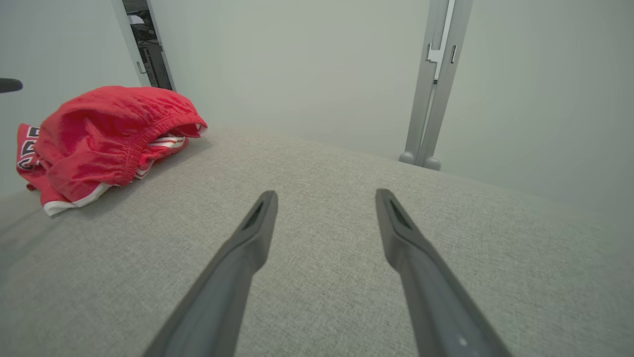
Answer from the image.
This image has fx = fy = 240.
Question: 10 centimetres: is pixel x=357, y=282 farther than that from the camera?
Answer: Yes

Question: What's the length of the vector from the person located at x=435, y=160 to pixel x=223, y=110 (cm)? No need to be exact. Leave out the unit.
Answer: No person in this image

